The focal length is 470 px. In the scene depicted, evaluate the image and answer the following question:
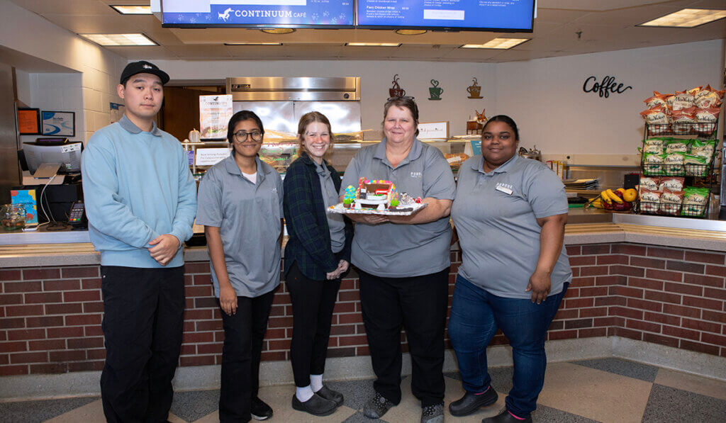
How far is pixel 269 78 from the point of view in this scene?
19.8 feet

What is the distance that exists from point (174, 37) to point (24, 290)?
3708 mm

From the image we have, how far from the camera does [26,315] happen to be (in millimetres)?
2643

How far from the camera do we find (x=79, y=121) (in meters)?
5.62

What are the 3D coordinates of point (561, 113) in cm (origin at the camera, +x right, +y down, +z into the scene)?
(287, -142, 677)

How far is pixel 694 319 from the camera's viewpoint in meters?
2.92

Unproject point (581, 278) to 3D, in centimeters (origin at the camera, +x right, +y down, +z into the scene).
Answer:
(143, 44, 307)

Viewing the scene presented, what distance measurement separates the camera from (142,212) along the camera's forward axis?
1959 millimetres

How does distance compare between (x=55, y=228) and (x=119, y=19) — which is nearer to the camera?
(x=55, y=228)

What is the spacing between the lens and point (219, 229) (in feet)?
6.98

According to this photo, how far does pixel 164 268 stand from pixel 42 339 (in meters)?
1.24

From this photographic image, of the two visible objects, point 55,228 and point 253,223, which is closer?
point 253,223

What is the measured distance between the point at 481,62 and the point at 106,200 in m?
6.52

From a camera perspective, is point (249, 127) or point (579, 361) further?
point (579, 361)

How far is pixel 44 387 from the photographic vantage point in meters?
2.70

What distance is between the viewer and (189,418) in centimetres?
249

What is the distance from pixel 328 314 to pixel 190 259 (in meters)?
0.88

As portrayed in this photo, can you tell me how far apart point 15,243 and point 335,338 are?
77.9 inches

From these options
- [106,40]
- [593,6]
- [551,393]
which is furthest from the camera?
[106,40]

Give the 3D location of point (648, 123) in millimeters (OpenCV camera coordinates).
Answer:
(1901, -586, 3129)

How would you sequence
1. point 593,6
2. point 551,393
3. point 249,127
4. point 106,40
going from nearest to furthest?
point 249,127 → point 551,393 → point 593,6 → point 106,40

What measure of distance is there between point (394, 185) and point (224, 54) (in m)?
5.04

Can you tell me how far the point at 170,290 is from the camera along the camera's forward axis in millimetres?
2078
